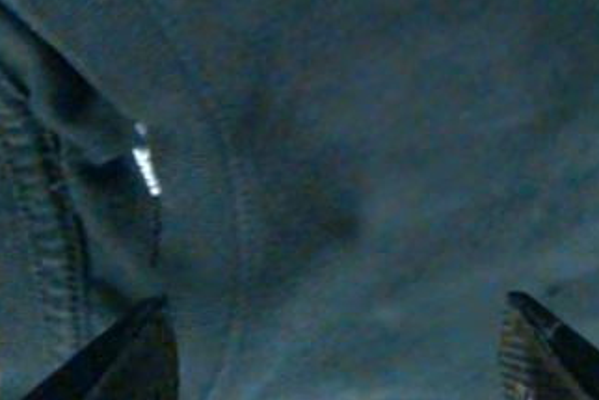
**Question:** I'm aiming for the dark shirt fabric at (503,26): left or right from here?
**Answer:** Right

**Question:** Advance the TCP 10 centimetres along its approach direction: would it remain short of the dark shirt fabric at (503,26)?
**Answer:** No

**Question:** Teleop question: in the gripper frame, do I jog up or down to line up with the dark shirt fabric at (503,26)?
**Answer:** Up

